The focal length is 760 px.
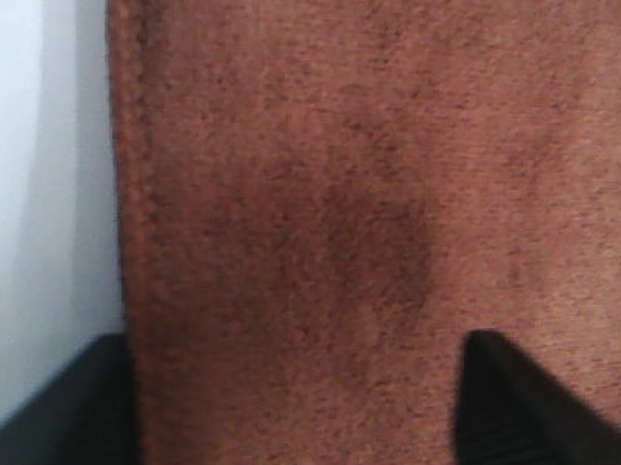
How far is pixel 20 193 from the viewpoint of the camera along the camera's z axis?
0.11 metres

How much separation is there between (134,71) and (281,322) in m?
0.05

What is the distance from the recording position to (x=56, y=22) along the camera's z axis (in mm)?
112

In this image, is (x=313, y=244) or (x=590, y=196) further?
(x=590, y=196)

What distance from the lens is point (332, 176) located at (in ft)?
0.44

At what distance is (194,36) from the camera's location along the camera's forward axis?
11.9 centimetres

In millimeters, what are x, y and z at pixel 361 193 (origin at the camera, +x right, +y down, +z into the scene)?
(9, -7, 138)

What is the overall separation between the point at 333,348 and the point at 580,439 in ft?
0.19

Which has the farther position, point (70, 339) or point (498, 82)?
point (498, 82)

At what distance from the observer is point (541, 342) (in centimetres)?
16.7

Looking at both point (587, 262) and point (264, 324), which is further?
point (587, 262)

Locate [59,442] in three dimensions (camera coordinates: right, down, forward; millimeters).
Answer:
(-29, 24, 88)

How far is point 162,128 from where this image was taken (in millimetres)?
119

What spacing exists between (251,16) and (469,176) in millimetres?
54

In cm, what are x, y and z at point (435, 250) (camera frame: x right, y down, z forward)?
(2.4, 0.3, 14.9)

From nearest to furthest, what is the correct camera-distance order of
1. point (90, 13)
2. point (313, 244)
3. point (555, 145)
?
point (90, 13) → point (313, 244) → point (555, 145)

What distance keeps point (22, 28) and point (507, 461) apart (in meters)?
0.09

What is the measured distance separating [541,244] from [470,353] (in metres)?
0.05

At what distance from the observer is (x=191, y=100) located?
4.75 inches

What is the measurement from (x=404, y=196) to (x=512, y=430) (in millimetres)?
54

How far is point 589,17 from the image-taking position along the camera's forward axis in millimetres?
158

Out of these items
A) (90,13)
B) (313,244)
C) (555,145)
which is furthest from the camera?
(555,145)

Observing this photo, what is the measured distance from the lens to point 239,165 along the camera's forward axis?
126mm
